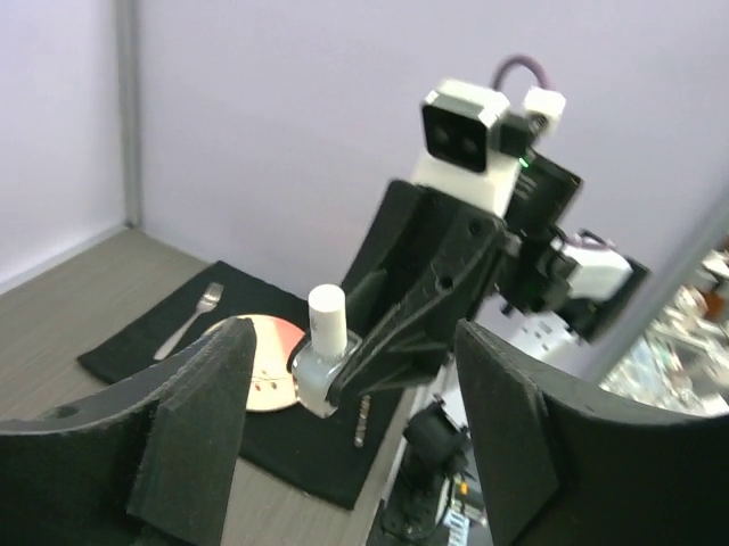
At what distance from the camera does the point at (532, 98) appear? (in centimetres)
That's 22.9 centimetres.
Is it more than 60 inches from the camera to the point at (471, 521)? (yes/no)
No.
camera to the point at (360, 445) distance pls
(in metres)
Estimated at 0.670 metres.
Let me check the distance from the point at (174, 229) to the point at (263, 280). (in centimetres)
~23.0 centimetres
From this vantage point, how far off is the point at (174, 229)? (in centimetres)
98.4 centimetres from the camera.
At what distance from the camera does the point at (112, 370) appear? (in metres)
Around 0.663 metres.
